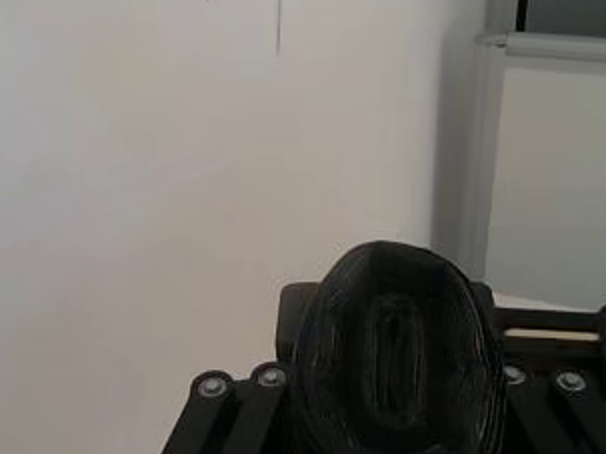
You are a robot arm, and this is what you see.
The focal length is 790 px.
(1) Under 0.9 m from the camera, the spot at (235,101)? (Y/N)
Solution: Y
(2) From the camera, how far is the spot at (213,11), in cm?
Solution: About 39.5 cm
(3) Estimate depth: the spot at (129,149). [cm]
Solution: About 35.8 cm
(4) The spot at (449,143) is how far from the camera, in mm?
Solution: About 1023 mm
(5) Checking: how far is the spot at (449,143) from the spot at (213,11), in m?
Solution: About 0.670 m
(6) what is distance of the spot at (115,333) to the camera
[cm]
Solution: About 38.3 cm
